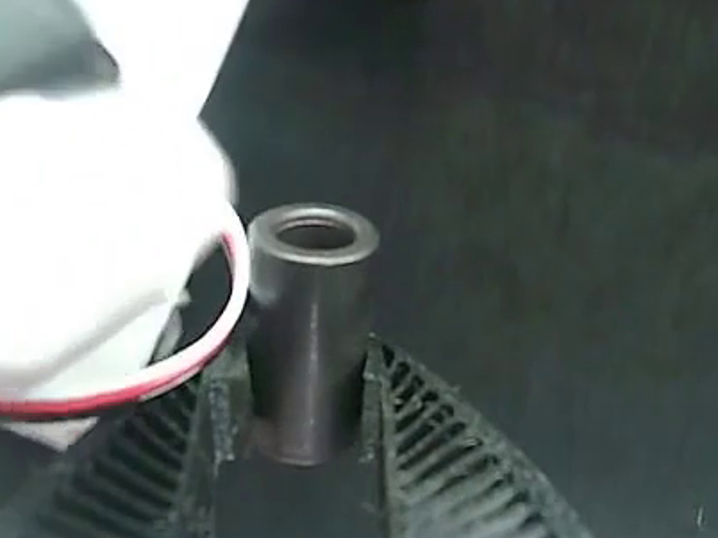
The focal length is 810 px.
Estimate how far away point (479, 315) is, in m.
0.24
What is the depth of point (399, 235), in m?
0.24
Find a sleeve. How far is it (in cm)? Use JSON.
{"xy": [309, 326], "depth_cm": 11.9}
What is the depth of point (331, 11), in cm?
24.3
